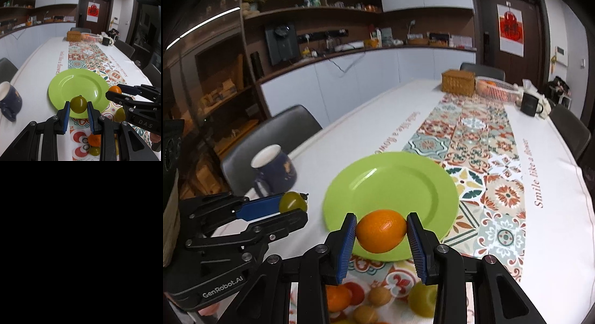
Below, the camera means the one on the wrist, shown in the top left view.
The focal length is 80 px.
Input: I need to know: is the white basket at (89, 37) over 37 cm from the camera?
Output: Yes.
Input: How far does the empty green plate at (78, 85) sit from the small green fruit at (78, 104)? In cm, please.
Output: 17.9 cm.
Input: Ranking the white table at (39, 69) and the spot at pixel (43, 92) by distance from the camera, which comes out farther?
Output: The white table at (39, 69).
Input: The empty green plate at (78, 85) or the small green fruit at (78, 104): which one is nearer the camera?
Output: The small green fruit.
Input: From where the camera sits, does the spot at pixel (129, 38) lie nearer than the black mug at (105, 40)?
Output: No.
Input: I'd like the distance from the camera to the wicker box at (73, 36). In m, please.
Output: 0.712 m.
